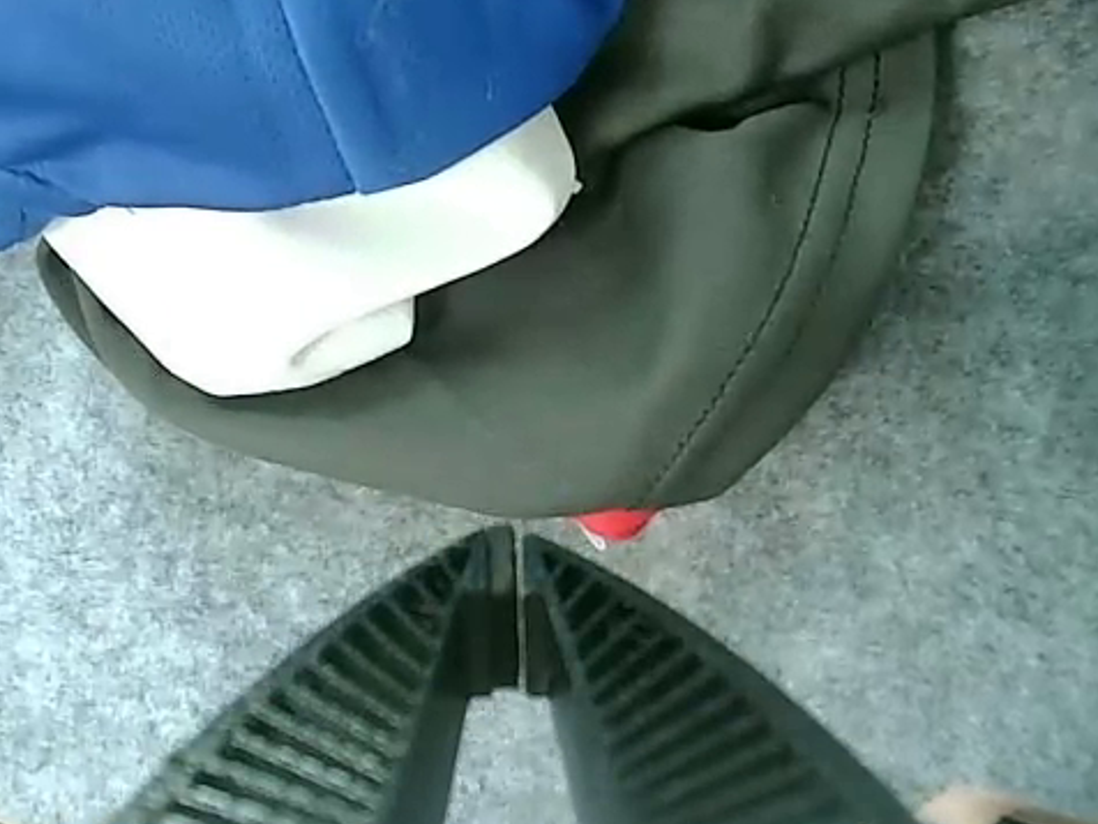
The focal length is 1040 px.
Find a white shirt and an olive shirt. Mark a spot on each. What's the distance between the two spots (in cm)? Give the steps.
White shirt: pixel (326, 275), depth: about 18.0 cm
Olive shirt: pixel (762, 241), depth: about 17.8 cm
Gap in the image plane: about 7.5 cm
Depth gap = 18.0 - 17.8 = 0.2 cm
Straight-line distance = sqrt(gap in the image plane^2 + depth gap^2) = sqrt(7.5^2 + 0.2^2) = 7.5 cm
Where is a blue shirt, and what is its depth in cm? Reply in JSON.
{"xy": [187, 12], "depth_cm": 14.0}
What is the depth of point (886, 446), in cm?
20.7
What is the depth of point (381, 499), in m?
0.242
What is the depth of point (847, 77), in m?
0.195
